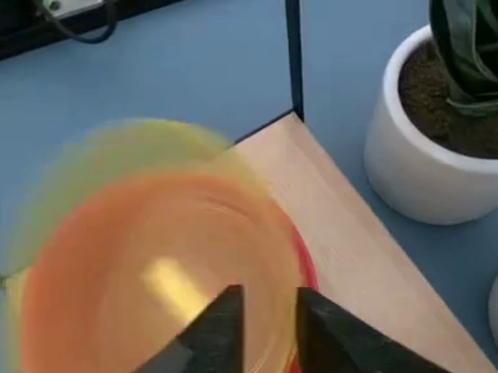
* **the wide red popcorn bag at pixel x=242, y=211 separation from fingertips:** wide red popcorn bag not visible
